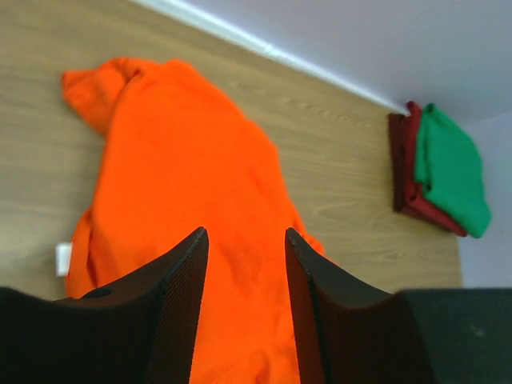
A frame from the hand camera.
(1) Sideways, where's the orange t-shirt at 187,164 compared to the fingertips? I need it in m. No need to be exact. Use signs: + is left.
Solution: 0.07
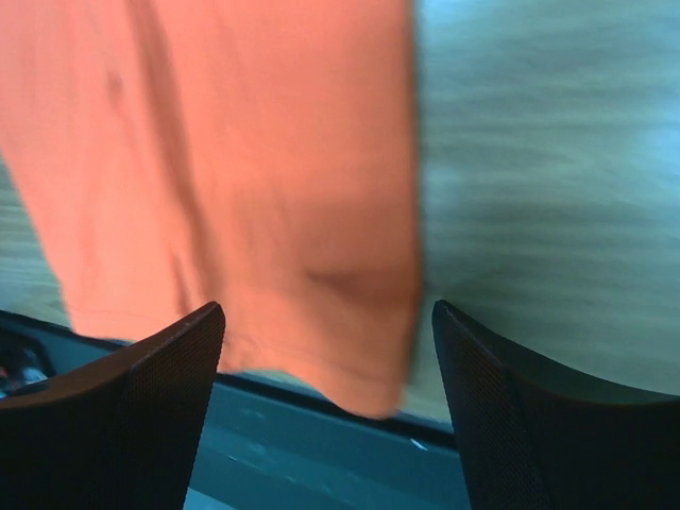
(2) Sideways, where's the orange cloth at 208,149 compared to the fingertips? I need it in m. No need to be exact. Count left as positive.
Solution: 0.04
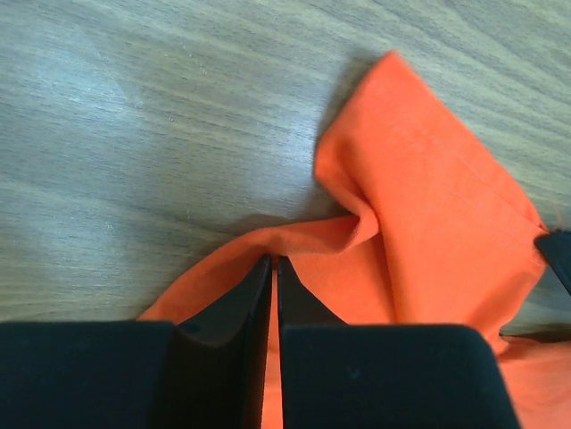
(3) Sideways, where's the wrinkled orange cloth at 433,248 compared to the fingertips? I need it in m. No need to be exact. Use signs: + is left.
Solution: -0.07
